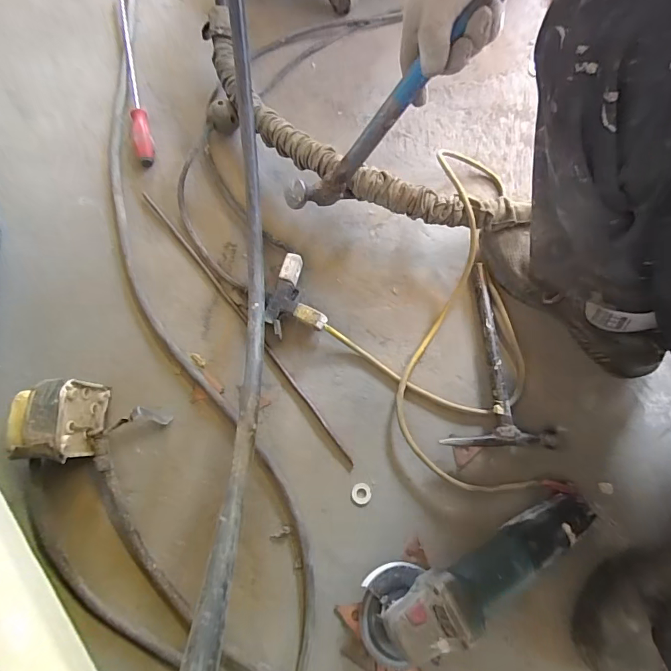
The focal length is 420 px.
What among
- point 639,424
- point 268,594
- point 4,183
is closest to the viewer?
point 268,594

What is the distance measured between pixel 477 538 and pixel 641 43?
457mm

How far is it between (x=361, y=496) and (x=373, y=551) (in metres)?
0.060

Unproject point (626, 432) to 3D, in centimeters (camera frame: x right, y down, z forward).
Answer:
(36.0, 12.0, 51.7)

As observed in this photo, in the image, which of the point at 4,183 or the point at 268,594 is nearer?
the point at 268,594

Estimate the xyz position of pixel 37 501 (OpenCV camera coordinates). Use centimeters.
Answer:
(-33.5, 18.7, 47.0)

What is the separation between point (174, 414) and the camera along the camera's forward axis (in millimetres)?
514

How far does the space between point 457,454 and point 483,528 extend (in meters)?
0.084

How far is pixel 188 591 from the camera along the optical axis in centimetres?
44.8

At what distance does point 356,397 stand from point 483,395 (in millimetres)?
161

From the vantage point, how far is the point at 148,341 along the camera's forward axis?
0.533 meters

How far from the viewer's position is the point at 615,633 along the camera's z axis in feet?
1.365

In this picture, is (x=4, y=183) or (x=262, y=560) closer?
(x=262, y=560)

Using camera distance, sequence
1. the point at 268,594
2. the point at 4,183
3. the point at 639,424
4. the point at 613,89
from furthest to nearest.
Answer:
the point at 4,183
the point at 639,424
the point at 268,594
the point at 613,89

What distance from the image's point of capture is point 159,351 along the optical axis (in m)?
0.531

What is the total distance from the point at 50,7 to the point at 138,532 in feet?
2.855

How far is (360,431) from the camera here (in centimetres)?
51.3

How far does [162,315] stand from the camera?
0.544 m

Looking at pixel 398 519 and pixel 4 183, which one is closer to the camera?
pixel 398 519

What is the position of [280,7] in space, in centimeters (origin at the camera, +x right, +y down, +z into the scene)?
(-9.6, -57.1, 72.7)

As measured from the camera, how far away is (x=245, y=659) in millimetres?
427

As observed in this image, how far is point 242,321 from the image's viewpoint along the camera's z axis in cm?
55.1

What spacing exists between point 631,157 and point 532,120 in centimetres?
50.9
